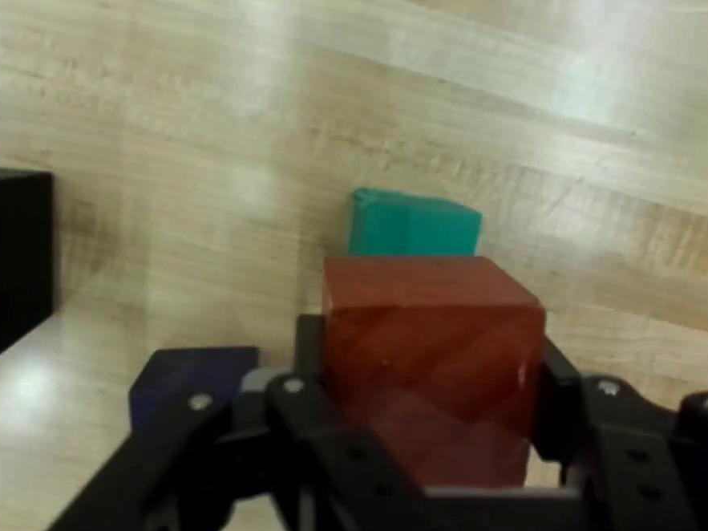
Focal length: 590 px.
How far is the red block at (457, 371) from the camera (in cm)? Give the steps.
Actual size ≈ 5.1 cm
Edge pixels: (324, 370), (539, 373)
Apparent size = sqrt((539 - 324)^2 + (373 - 370)^2) = 215 px
Distance from the camera = focal length * actual size / apparent size = 590 * 5.1 / 215 = 14.0 cm
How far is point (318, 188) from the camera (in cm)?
26.9
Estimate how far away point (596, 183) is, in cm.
27.1
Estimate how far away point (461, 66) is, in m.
0.258
